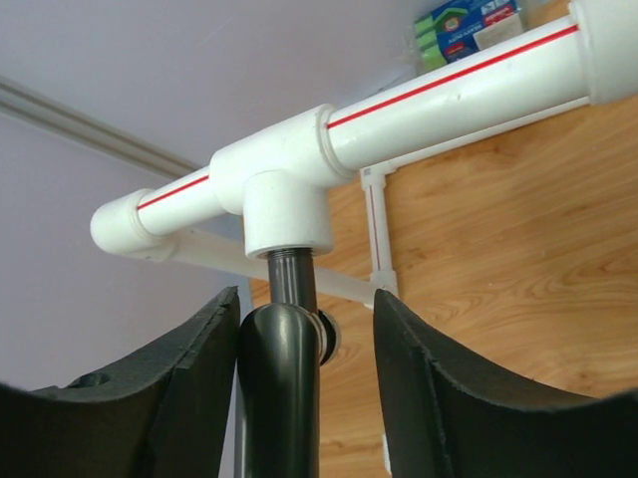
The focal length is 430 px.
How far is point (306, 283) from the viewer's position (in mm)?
173

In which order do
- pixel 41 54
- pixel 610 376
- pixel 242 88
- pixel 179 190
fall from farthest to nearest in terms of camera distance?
1. pixel 242 88
2. pixel 41 54
3. pixel 610 376
4. pixel 179 190

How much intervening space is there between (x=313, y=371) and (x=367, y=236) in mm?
467

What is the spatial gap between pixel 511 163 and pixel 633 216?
137 millimetres

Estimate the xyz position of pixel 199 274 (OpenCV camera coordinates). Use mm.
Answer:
(-195, 58, 702)

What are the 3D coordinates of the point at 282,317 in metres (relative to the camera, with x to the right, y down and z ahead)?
(-0.013, 0.027, 0.148)

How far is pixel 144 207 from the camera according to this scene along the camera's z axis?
0.235 metres

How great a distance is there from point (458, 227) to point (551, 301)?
0.443 ft

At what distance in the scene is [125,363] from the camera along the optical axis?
0.082 meters

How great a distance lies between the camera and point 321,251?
0.600 ft

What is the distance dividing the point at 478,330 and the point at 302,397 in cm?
39.9

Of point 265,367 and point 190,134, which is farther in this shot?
point 190,134

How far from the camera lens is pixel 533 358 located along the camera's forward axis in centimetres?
45.5

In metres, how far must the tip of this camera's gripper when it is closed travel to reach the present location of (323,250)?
0.036

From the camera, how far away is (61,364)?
482 mm

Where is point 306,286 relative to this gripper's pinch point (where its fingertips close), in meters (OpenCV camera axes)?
(-0.002, 0.000, 0.024)

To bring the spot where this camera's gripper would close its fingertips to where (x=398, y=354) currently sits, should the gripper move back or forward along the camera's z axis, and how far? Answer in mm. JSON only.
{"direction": "back", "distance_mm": 44}

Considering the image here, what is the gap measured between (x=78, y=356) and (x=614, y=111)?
26.16 inches

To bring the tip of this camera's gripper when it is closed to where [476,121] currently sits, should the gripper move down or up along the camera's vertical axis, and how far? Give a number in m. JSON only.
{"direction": "up", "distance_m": 0.058}

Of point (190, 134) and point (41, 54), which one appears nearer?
point (41, 54)

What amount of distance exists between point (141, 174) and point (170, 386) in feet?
2.200

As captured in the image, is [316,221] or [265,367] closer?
[265,367]

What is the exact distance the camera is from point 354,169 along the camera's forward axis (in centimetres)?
17.0

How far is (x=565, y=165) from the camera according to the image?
0.480m

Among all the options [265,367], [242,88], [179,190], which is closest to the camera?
[265,367]

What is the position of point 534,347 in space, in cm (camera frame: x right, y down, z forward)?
(23.0, 11.5, 45.8)

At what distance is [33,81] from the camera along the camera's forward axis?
534 mm
